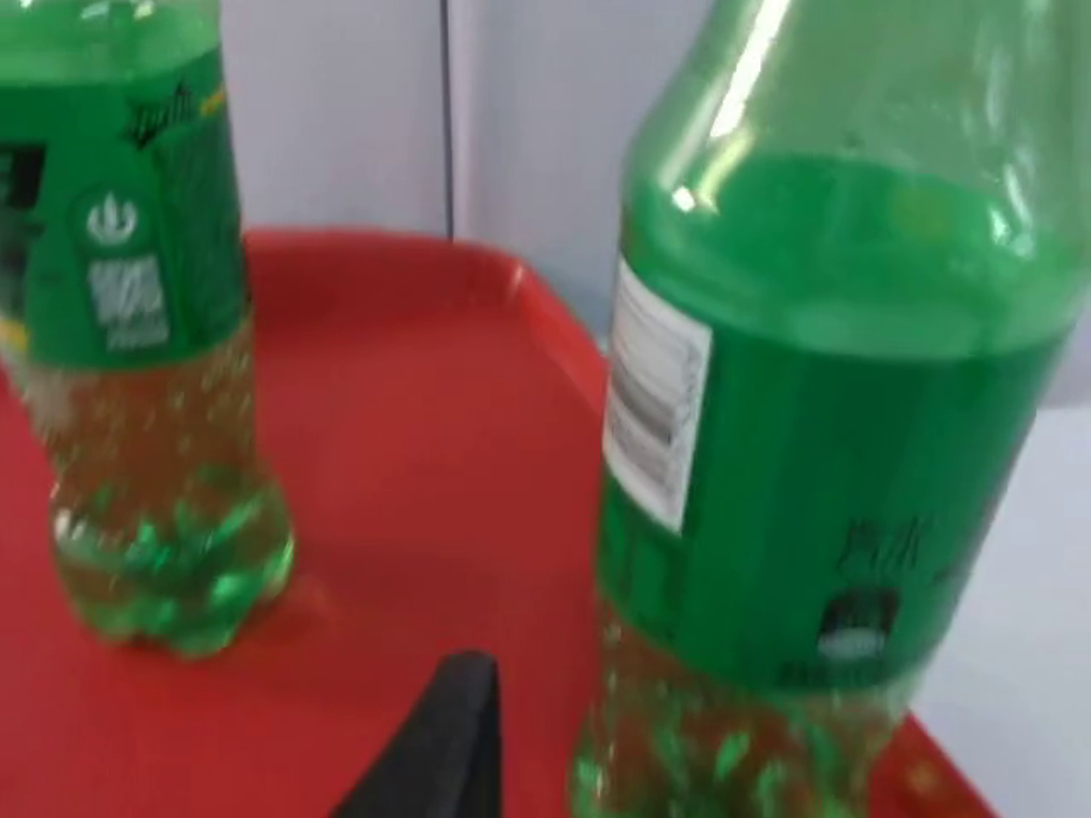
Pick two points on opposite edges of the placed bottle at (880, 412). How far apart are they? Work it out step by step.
Real size ~ 5.8 cm
Endpoints: (607, 389), (1030, 426)
Size in the image = sqrt((1030 - 607)**2 + (426 - 389)**2) = 425 px
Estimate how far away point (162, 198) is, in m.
0.199
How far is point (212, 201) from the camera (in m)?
0.210
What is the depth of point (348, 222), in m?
0.456
